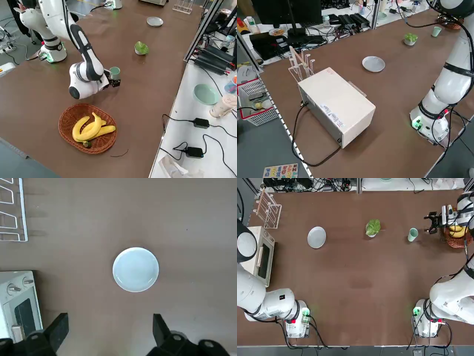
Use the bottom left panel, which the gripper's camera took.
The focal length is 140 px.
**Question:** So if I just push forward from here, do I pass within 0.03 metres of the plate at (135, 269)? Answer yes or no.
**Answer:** No

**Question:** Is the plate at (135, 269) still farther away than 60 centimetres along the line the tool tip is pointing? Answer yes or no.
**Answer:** No

